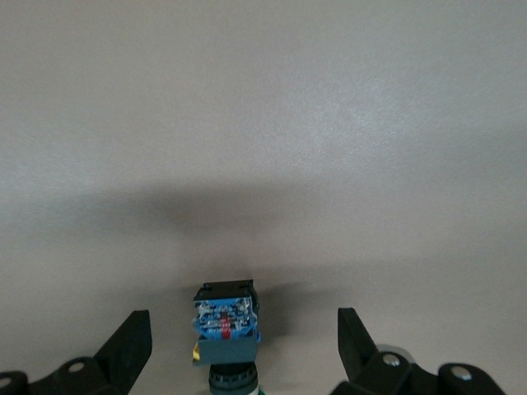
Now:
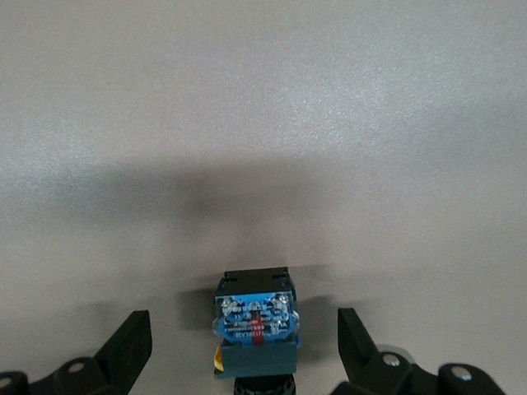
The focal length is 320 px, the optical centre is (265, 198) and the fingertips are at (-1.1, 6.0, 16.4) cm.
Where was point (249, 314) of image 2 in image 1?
[219, 315]
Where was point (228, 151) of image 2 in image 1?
[215, 177]
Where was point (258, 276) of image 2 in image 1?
[229, 286]
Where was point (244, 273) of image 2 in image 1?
[219, 284]
